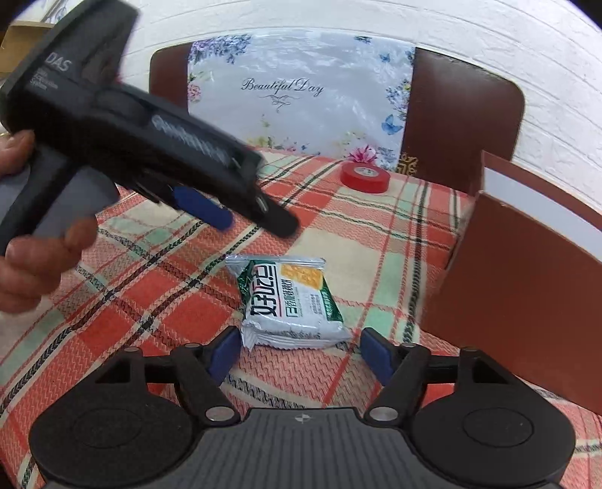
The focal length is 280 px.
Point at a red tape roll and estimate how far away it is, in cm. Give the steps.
Location: (362, 177)
Opposite edges: (340, 174), (389, 181)
Apparent size = sqrt((389 - 340)^2 + (181 - 174)^2) = 49 px
Physical size ≈ 6.9 cm
Depth = focal length * physical size / apparent size = 280 * 6.9 / 49 = 39.4 cm
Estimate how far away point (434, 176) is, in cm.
44.1
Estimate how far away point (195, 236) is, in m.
0.237
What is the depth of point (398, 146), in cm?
44.0
